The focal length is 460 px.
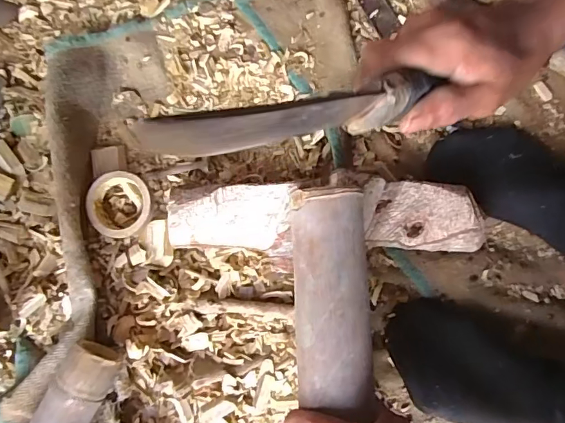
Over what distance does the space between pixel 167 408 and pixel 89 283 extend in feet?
0.519

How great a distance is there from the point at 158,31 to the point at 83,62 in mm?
100

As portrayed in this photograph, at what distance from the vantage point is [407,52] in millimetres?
277

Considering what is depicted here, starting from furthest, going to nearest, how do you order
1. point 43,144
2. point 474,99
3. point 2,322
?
point 43,144, point 2,322, point 474,99

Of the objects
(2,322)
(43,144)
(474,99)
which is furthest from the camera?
(43,144)

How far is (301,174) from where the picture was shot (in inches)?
21.47

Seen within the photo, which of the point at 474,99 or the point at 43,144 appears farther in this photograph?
the point at 43,144

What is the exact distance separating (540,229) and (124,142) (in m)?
0.482

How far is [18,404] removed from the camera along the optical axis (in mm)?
458

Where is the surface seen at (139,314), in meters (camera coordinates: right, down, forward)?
(-0.157, 0.114, 0.501)

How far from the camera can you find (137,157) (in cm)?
54.5

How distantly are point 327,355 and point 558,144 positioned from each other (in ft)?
1.267

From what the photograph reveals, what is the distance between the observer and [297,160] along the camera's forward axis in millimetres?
539

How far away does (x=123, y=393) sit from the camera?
18.79 inches

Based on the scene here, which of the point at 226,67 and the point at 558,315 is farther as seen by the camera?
the point at 226,67

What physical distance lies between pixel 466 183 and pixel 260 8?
33.2 cm

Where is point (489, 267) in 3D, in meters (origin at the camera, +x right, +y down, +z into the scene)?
(0.230, 0.062, 0.507)

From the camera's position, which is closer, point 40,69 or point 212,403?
point 212,403

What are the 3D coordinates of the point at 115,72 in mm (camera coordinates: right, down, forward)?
(-208, -173, 567)

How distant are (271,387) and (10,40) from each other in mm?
533

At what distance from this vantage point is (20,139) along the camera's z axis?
538 mm

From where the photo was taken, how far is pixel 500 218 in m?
0.512

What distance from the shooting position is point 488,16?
0.994 feet
